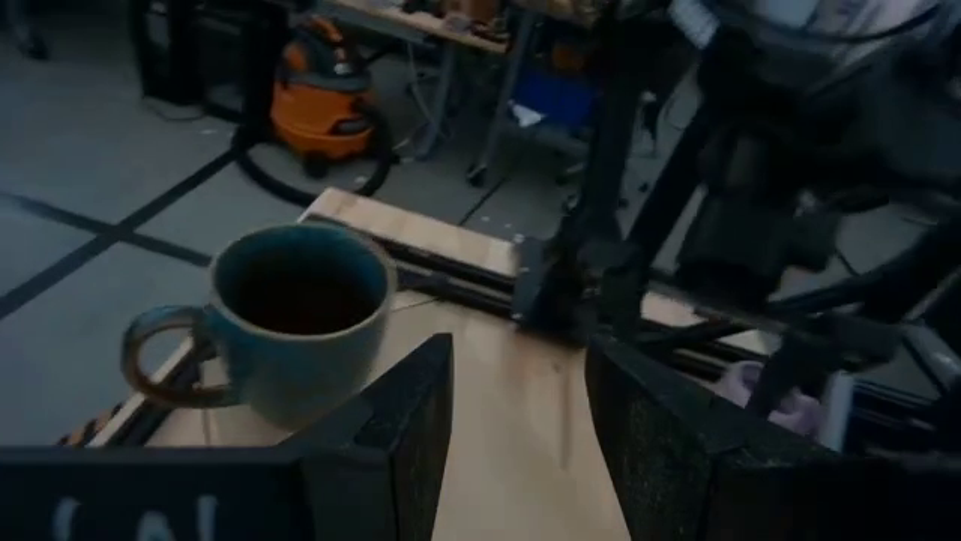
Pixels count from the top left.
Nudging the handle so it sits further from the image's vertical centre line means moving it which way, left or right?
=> Left.
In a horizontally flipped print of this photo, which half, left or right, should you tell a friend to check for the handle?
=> Right.
